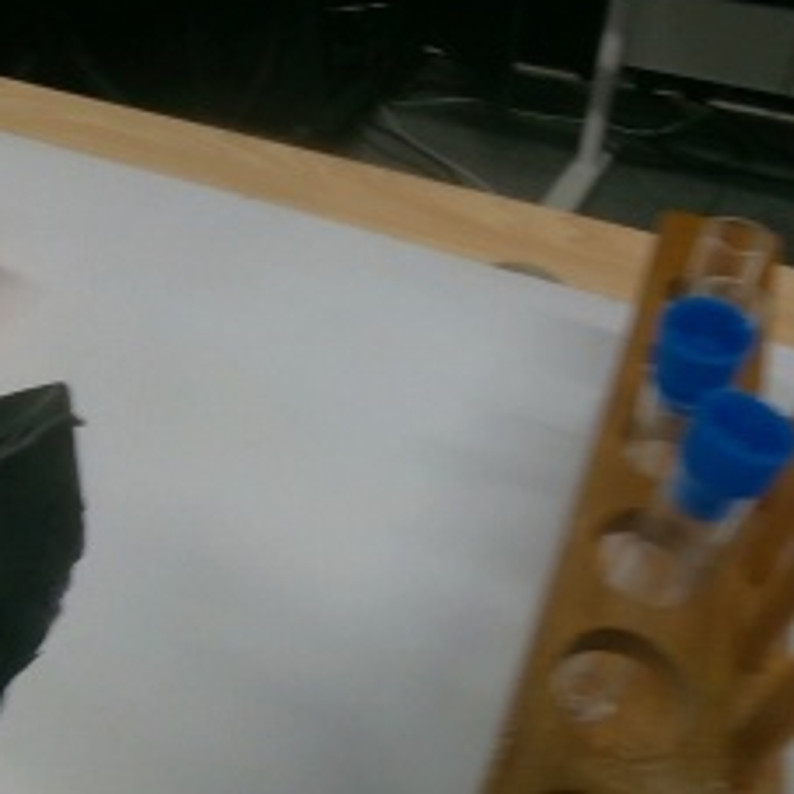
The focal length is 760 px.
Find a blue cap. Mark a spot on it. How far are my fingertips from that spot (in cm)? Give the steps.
Where the fingertips would meet: at (422, 417), depth ≈ 11.2 cm
Blue cap: at (743, 442), depth ≈ 12.7 cm
Ahead = object depth − fingertip depth = 12.7 − 11.2 = 1.5 cm
Right of the fingertips ≈ 5.5 cm
Down from the fingertips ≈ 0.5 cm
Straight-line distance = √(ahead² + right² + down²) = √(1.5² + 5.5² + 0.5²) = 5.7 cm
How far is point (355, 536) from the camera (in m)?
0.25
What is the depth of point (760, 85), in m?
1.45
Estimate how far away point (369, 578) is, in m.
0.24
